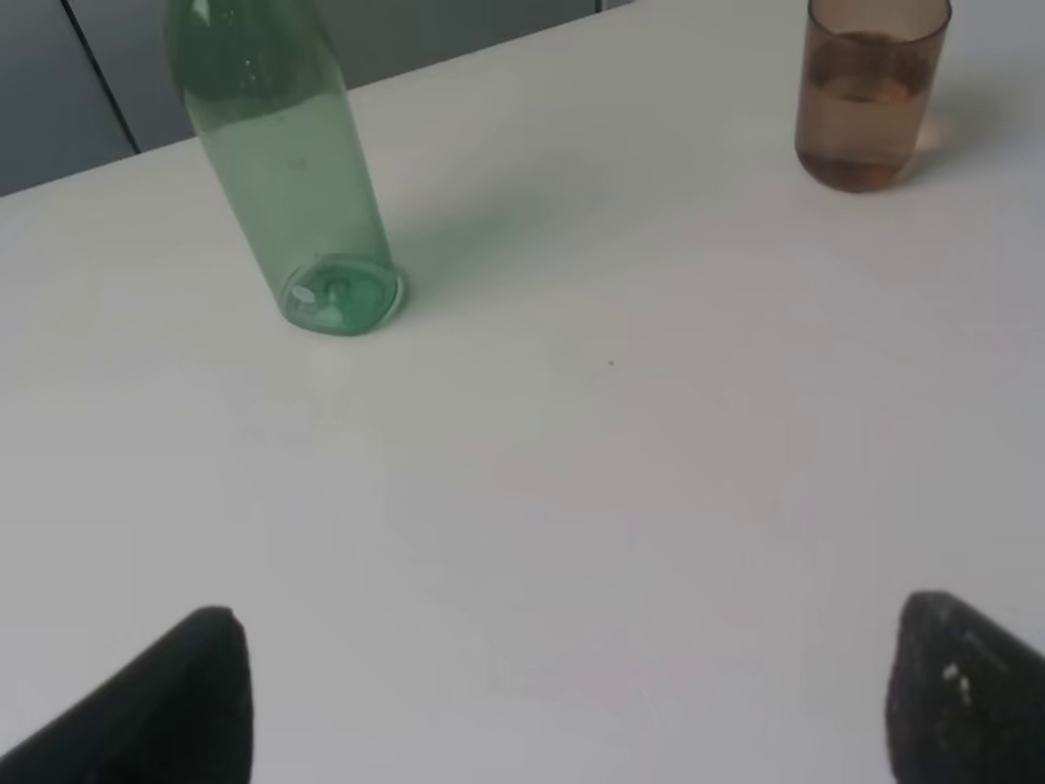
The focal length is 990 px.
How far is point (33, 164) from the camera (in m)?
0.707
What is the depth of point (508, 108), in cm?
60.8
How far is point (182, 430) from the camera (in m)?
0.466
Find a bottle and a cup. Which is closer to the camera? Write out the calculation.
Bottle: at (288, 165), depth: about 41.5 cm
Cup: at (866, 92), depth: about 47.8 cm
Compare the depths: 41.5 < 47.8
Answer: bottle
